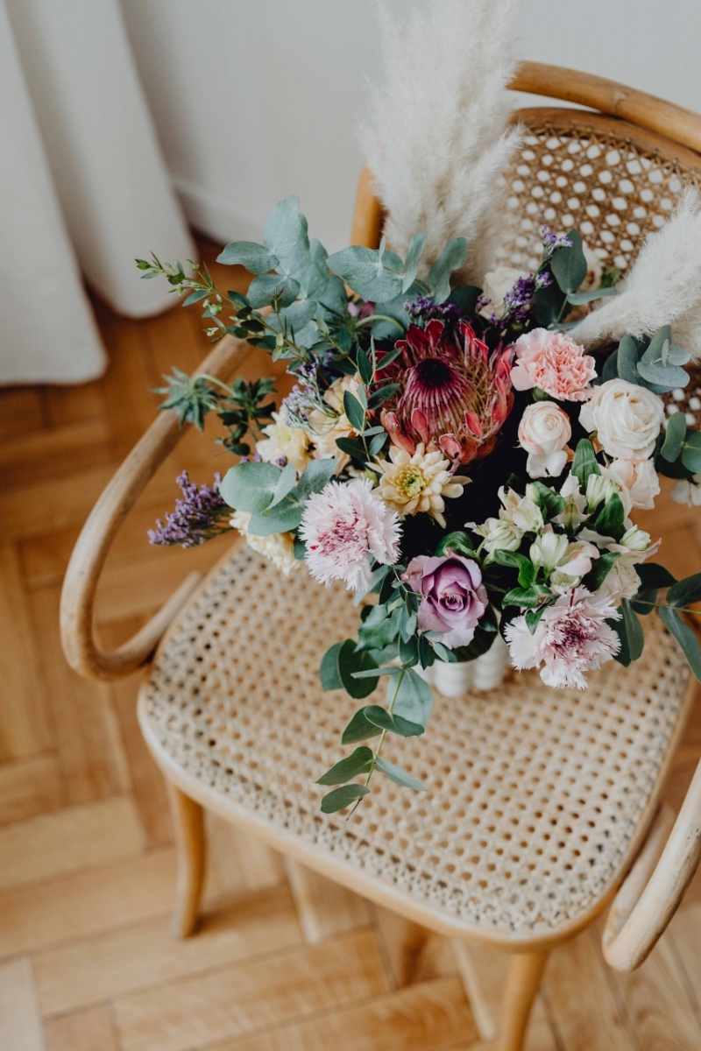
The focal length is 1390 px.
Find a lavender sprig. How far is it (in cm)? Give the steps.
Location: (194, 516)
Opposite edges: (154, 543), (221, 482)
Size in pixels = sqrt((221 - 154)**2 + (543 - 482)**2) = 91 px
Physical size ~ 6.2 cm
Depth = focal length * physical size / size in pixels = 1390 * 6.2 / 91 = 94.7 cm
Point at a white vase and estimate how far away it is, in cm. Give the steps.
Location: (470, 672)
Opposite edges: (430, 684), (507, 659)
Size in pixels = sqrt((507 - 430)**2 + (684 - 659)**2) = 81 px
Physical size ~ 6.4 cm
Depth = focal length * physical size / size in pixels = 1390 * 6.4 / 81 = 109.8 cm
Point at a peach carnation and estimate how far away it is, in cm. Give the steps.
Location: (553, 366)
Opposite edges: (515, 346), (591, 388)
Size in pixels = sqrt((591 - 515)**2 + (388 - 346)**2) = 87 px
Physical size ~ 5.4 cm
Depth = focal length * physical size / size in pixels = 1390 * 5.4 / 87 = 86.3 cm
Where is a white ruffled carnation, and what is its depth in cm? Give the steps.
Location: (349, 532)
Opposite edges: (348, 585), (354, 478)
Size in pixels = sqrt((354 - 348)**2 + (585 - 478)**2) = 107 px
Physical size ~ 6.4 cm
Depth = focal length * physical size / size in pixels = 1390 * 6.4 / 107 = 83.1 cm
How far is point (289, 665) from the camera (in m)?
1.14
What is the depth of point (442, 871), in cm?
103.3
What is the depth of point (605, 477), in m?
0.84
